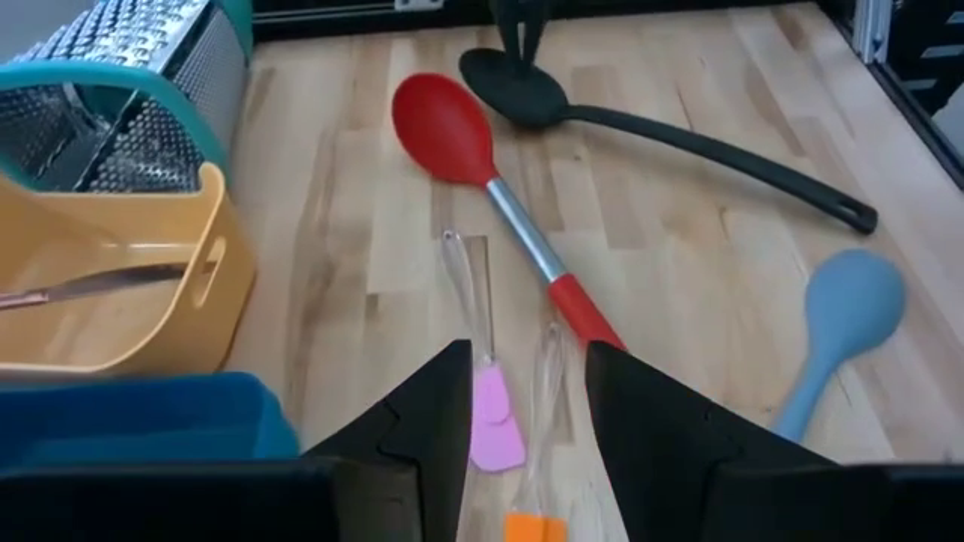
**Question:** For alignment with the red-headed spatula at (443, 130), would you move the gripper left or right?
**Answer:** Left, as far as I can tell.

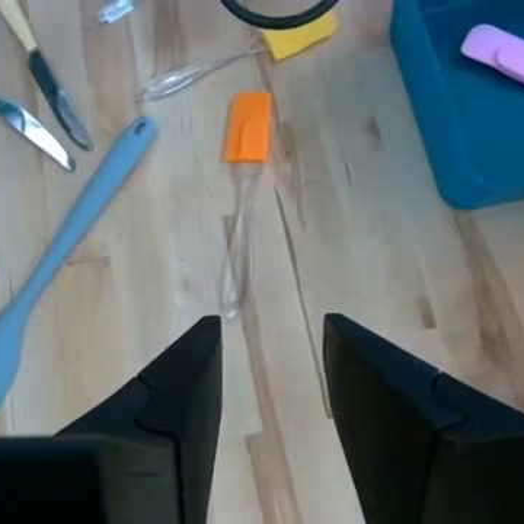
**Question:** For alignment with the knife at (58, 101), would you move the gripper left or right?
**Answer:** Left, as far as I can tell.

